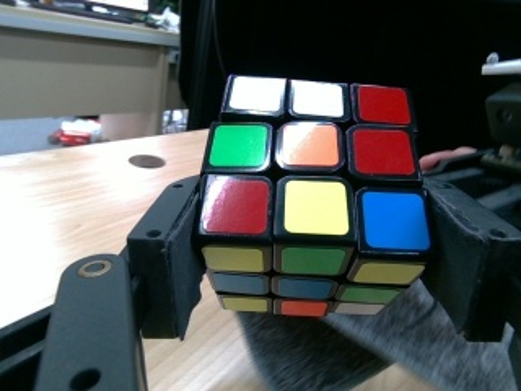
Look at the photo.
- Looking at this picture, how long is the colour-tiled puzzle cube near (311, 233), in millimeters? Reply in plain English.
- Tip to tip, the colour-tiled puzzle cube near (311, 233) measures about 82 millimeters.
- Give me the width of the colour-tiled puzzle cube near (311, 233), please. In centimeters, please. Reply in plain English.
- The real width of the colour-tiled puzzle cube near (311, 233) is roughly 5.8 centimeters.
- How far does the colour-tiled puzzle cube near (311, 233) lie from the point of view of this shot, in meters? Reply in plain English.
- The camera sees the colour-tiled puzzle cube near (311, 233) at a depth of 0.085 meters.
